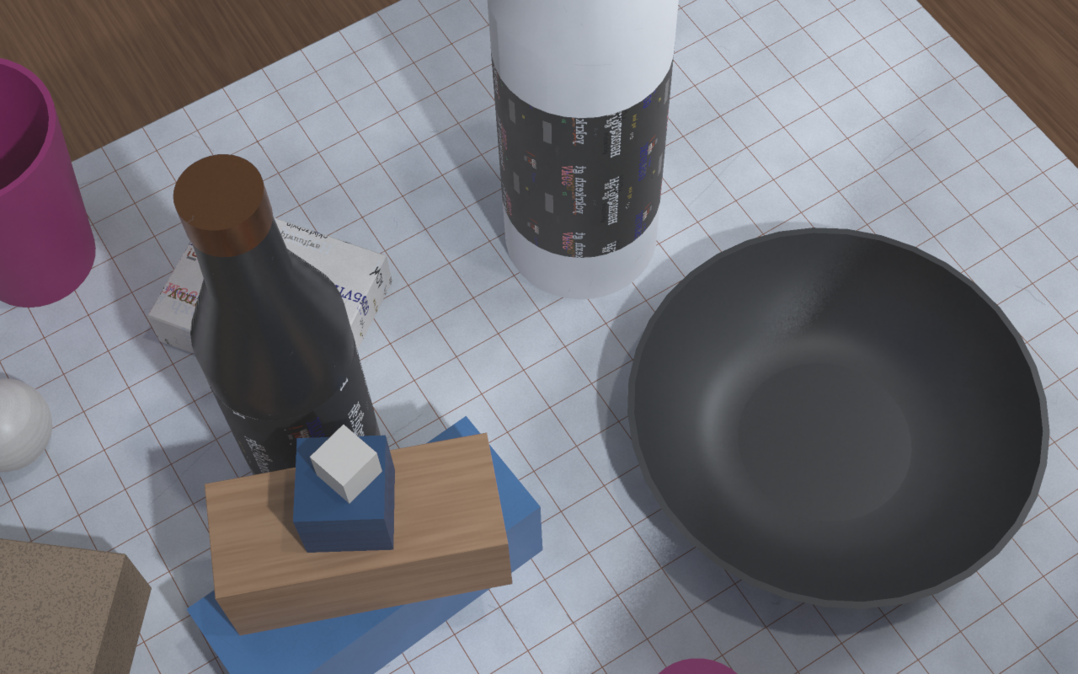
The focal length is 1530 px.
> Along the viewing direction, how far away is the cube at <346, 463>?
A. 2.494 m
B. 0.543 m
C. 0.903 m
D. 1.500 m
B.
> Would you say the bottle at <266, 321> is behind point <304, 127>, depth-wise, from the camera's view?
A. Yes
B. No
B.
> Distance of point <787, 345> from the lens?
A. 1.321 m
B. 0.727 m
B.
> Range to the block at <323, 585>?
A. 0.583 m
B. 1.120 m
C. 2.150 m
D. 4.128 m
A.
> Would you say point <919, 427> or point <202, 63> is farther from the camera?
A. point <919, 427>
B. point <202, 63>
B.
